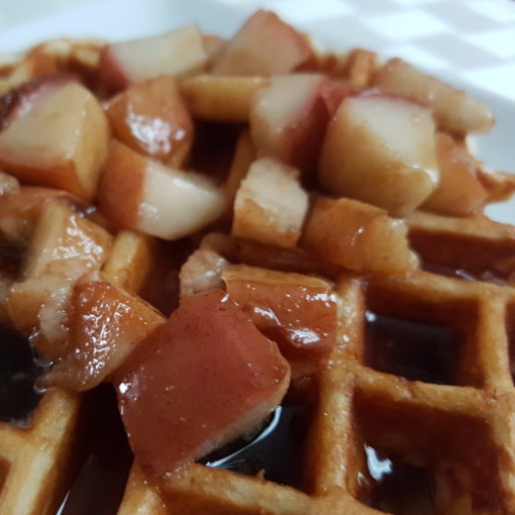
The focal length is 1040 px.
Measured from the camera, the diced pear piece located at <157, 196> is 20.2 cm away.
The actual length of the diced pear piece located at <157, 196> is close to 2.4 cm.
